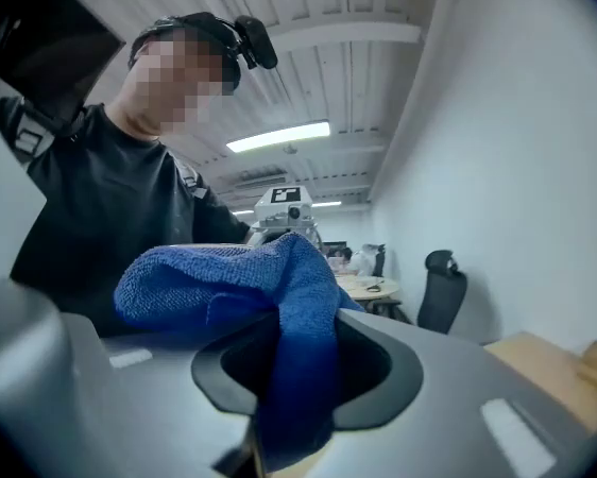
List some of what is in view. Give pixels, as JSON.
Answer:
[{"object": "blue cloth", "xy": [251, 284]}]

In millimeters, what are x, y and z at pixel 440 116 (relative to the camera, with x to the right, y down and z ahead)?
(990, -876, 706)

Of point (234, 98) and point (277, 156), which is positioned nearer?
point (234, 98)

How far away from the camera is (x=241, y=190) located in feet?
11.14

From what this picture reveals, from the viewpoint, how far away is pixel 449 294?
26.16 inches

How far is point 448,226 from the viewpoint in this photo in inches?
35.67

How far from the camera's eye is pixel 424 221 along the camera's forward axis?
1.28 meters

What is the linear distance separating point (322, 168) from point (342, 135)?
3.352 ft

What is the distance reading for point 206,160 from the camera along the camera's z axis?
2.75 metres

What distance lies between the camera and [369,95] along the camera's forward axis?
132.5 centimetres

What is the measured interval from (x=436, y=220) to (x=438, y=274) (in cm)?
52.8

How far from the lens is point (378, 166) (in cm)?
244.6

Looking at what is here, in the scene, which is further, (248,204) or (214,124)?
(248,204)

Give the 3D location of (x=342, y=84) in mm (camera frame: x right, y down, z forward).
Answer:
(430, -1637, 1245)

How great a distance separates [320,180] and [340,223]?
1.30 metres

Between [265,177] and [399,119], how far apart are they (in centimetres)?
258.9

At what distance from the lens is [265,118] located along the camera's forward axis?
1.82m

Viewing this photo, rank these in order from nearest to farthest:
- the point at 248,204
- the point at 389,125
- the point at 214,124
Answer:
the point at 389,125 < the point at 214,124 < the point at 248,204
